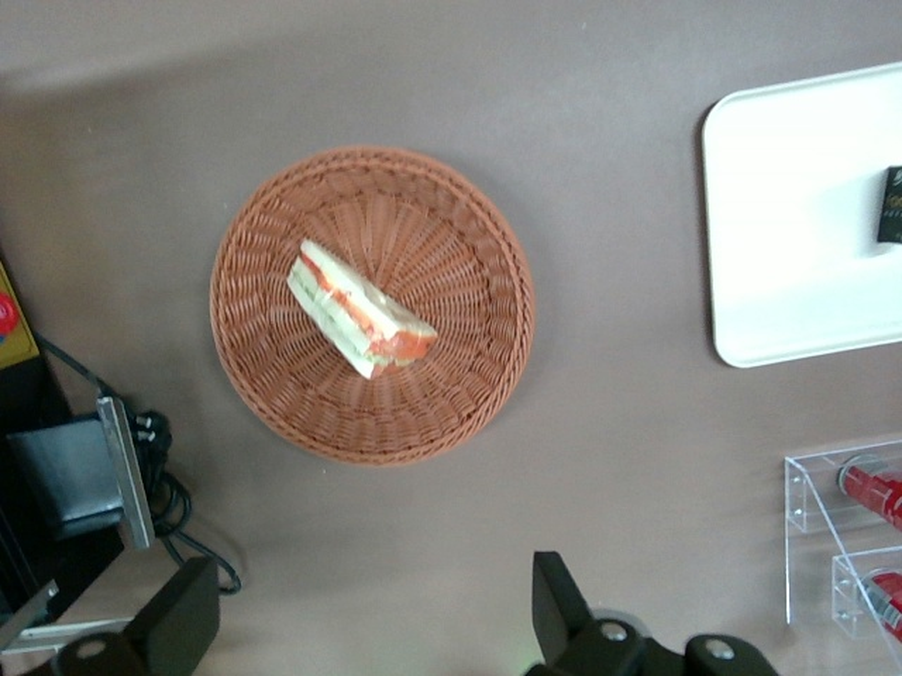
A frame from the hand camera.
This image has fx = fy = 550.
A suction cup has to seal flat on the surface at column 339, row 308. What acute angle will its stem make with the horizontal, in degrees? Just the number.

48

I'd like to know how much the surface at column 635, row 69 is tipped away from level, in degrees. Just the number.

0

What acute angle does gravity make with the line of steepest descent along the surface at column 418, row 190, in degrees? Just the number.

29

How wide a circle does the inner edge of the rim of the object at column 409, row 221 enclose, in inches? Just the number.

10.9

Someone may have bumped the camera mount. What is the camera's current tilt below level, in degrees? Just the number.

77

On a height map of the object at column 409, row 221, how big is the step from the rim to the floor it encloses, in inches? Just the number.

1.7

